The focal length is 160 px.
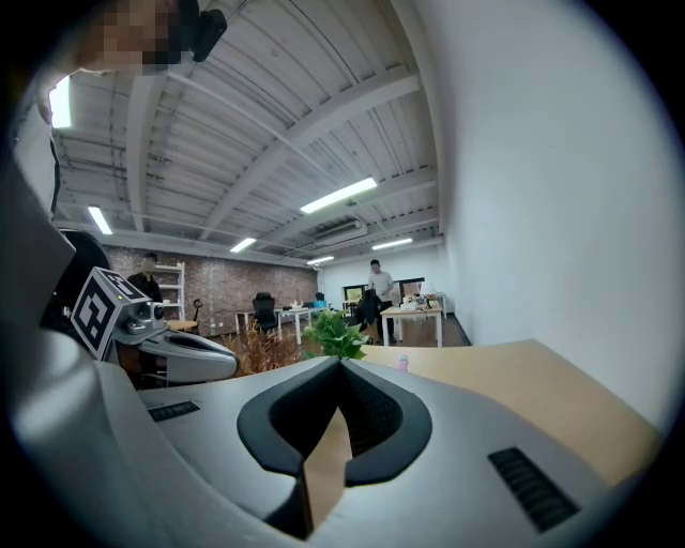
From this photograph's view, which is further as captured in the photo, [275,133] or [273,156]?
[273,156]

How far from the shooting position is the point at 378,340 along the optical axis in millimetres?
3081

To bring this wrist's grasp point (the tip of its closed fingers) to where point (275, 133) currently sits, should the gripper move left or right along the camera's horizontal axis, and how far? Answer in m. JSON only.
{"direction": "left", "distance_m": 0.680}

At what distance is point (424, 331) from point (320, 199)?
10.712ft

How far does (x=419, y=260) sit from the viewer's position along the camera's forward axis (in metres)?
4.732

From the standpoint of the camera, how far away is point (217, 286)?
4.541 metres

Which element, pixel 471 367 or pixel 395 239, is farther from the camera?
pixel 395 239

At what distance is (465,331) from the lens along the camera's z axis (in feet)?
7.901

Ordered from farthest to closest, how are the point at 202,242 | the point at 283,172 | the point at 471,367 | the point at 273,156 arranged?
1. the point at 202,242
2. the point at 283,172
3. the point at 273,156
4. the point at 471,367

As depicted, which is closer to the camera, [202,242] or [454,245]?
[454,245]

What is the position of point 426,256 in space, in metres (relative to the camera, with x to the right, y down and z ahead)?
(2.557, -0.494, 4.616)

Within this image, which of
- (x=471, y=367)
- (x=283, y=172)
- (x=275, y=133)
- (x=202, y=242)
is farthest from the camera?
(x=202, y=242)

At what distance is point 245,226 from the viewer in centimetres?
385.4

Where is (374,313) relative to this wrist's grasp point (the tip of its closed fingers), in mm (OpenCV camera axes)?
(567, 678, 2723)

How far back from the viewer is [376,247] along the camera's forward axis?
15.150 feet

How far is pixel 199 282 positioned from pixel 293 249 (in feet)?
10.878

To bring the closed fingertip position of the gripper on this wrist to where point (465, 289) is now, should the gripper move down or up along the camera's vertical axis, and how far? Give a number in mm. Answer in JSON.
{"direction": "down", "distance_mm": 230}

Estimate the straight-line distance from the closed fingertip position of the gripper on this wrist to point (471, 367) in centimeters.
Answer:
65.5

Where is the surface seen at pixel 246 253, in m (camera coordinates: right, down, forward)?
(-3.369, -0.678, 5.162)

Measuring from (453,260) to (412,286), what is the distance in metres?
1.841

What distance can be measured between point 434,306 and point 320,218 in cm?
279.5

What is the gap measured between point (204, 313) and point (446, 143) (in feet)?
21.973

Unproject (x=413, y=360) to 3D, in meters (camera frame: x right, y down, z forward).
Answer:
(0.313, 0.388, 0.632)

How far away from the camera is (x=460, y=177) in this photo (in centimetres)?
135.3

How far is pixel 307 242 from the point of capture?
17.005ft

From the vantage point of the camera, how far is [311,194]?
3.004 metres

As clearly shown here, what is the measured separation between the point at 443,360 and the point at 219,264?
6.216 m
